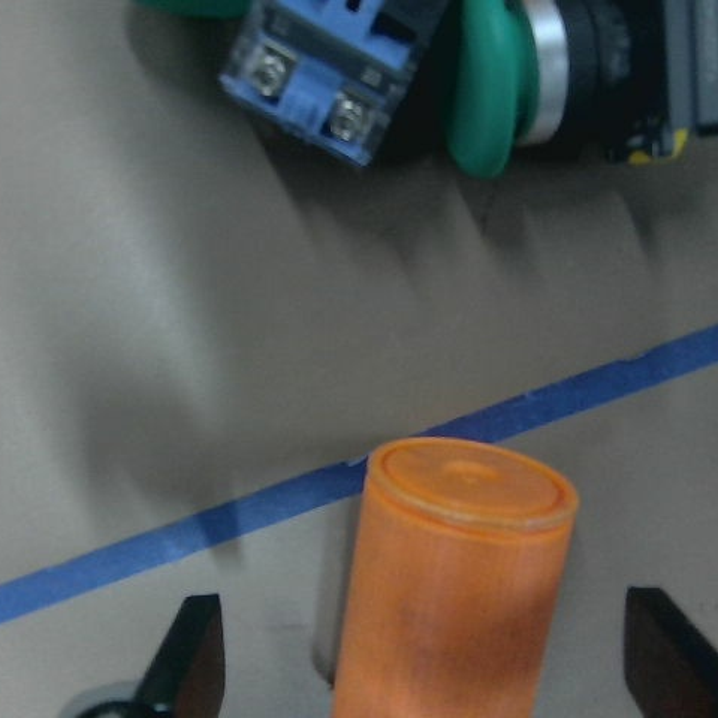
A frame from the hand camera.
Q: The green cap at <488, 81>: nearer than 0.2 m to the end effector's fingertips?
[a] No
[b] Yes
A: [b]
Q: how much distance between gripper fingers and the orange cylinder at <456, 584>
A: 1.1 in
